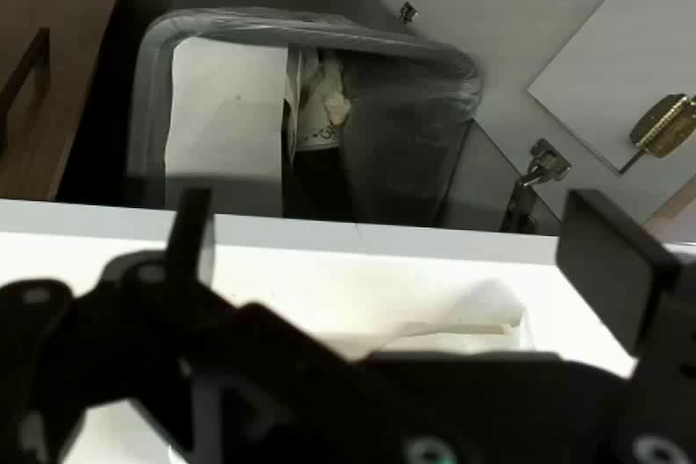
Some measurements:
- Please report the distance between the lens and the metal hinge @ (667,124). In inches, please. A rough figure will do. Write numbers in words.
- twenty-one inches
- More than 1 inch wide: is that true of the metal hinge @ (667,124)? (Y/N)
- Y
